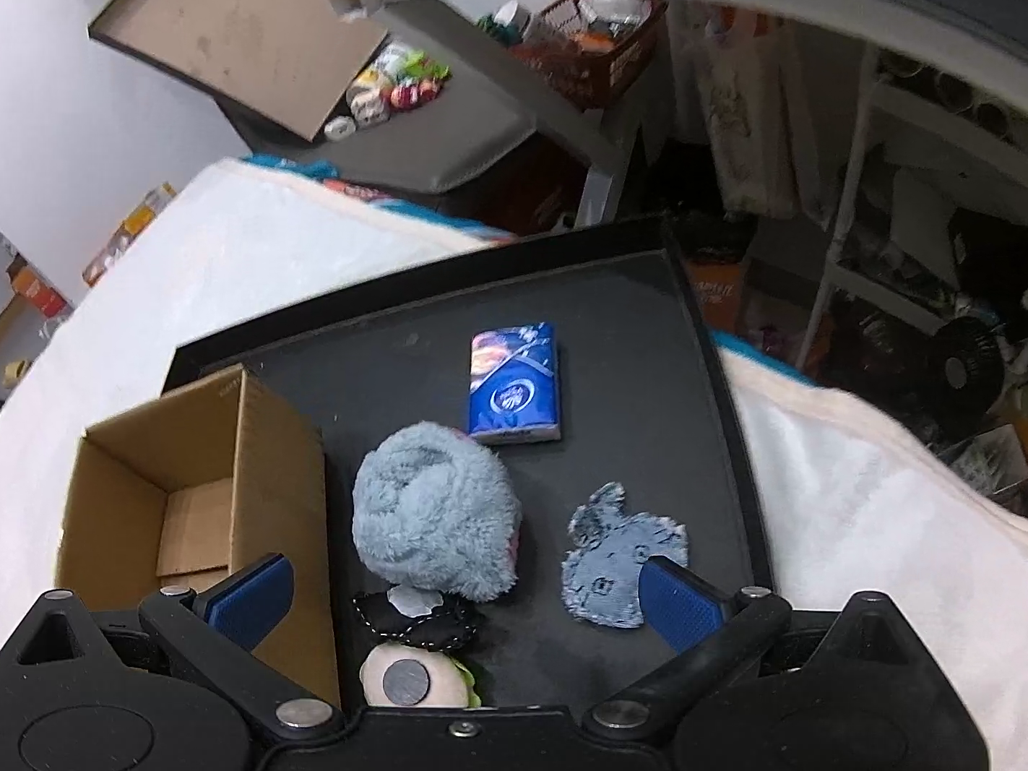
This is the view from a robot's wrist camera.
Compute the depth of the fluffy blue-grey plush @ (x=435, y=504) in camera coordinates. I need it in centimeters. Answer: Estimated at 23.7 cm.
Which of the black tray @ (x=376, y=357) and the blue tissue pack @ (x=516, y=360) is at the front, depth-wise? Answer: The nearer one is the blue tissue pack.
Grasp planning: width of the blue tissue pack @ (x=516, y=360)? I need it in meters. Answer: Just about 0.050 m.
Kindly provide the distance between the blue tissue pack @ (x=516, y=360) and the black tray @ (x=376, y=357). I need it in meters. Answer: Looks like 0.113 m.
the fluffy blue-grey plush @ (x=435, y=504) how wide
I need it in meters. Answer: Around 0.081 m across.
